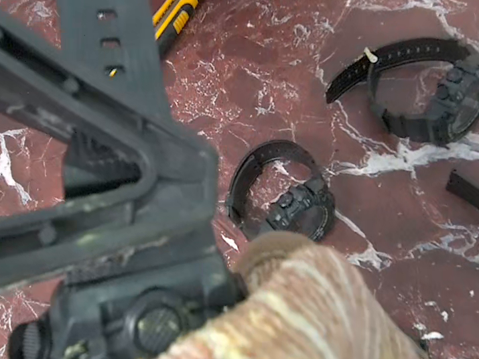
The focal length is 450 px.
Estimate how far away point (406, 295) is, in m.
0.29
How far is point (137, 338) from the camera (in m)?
0.08
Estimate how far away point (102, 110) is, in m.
0.09
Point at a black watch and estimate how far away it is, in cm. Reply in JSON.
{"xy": [462, 96], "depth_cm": 28.6}
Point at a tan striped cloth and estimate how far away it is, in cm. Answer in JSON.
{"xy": [328, 353], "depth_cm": 7.8}
